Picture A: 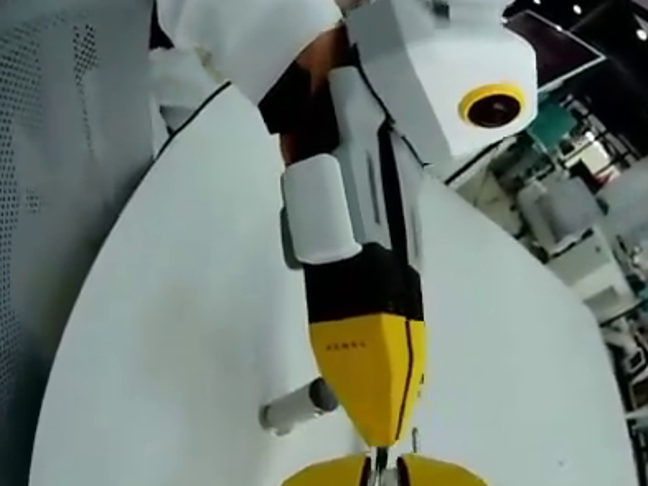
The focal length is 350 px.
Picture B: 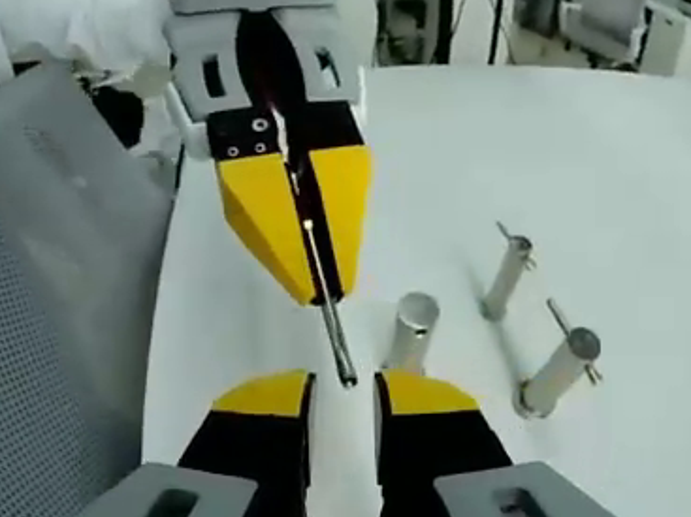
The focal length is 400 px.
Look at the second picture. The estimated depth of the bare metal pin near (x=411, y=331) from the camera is 174 millimetres.
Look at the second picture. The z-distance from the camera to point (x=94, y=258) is 239 millimetres.
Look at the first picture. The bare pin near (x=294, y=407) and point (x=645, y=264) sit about 4739 millimetres from each other.
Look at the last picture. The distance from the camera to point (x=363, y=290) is 265 millimetres.
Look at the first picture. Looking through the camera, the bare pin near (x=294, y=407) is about 177 millimetres away.
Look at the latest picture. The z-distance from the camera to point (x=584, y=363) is 154 millimetres.
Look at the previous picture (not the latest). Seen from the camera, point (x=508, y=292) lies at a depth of 526 millimetres.
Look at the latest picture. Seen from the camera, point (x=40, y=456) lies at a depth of 147 millimetres.
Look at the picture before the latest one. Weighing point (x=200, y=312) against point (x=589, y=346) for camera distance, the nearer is point (x=200, y=312).
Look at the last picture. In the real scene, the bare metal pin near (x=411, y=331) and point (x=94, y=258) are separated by 213 millimetres, point to point.
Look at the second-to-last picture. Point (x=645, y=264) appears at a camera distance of 2930 millimetres.
